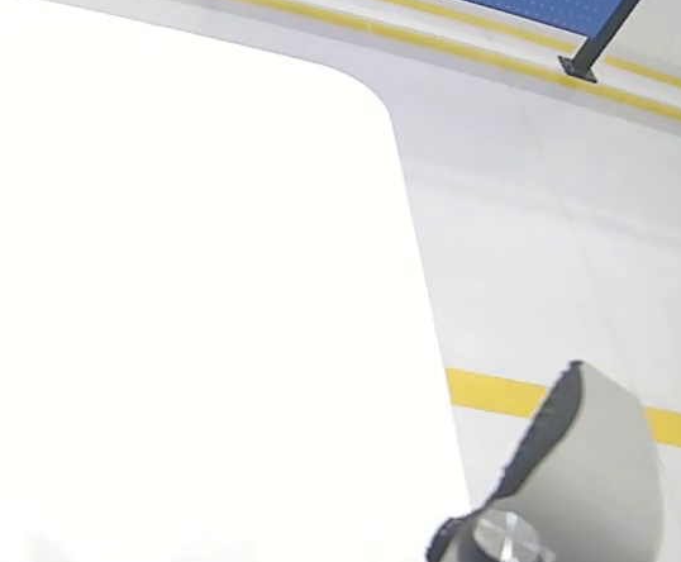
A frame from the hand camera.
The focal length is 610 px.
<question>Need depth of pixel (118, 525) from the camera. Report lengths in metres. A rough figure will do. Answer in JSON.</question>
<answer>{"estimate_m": 0.2}</answer>
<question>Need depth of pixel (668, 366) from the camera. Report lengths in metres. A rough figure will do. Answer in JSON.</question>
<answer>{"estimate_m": 1.6}</answer>
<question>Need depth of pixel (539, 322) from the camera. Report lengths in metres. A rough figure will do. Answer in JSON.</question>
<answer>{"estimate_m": 1.5}</answer>
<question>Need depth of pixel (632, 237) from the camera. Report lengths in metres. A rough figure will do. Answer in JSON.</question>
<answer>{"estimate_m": 1.9}</answer>
